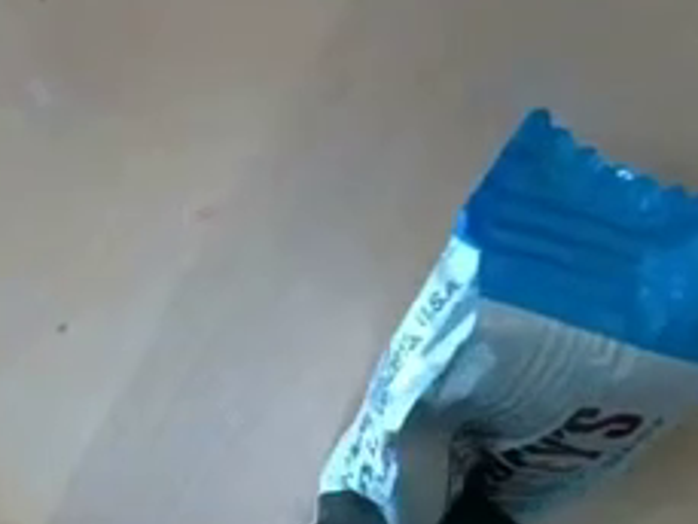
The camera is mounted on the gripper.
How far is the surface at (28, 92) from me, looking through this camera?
I'd say 0.099 m.

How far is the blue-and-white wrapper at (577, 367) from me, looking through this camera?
I'd say 0.090 m.

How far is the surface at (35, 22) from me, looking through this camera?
I'd say 0.096 m.

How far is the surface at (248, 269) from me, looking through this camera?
I'd say 0.103 m.

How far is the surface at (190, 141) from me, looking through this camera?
I'd say 0.098 m.

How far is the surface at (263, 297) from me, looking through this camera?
I'd say 0.104 m.

